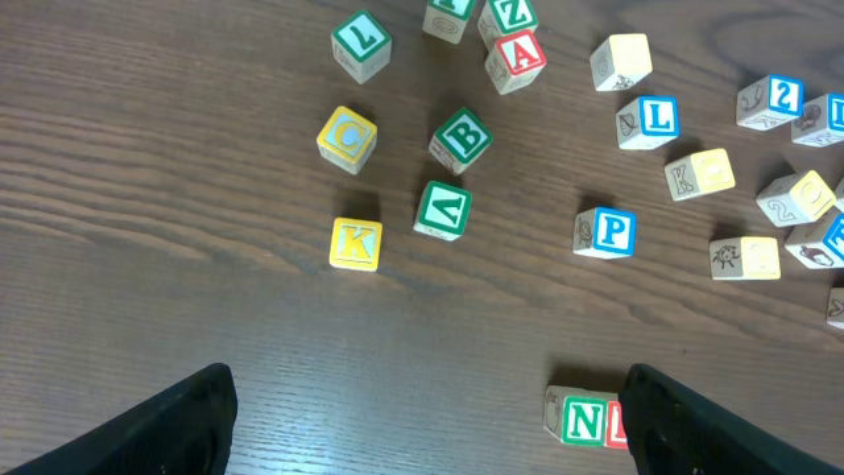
Q: Which is closer to the robot gripper's fingertips: the block seen at x=361, y=41, or the wooden cube seen at x=620, y=60?
A. the block
B. the wooden cube
A: A
Q: The yellow-topped cube seen at x=356, y=236 stays where it is. Does the wooden cube seen at x=620, y=60 need to be moved left or right to reach it?
A. right
B. left
A: B
Q: Relative to the photo, should the yellow-topped cube seen at x=356, y=236 be pushed down or up so it arrives at the block seen at x=361, y=41?
A. down
B. up
A: B
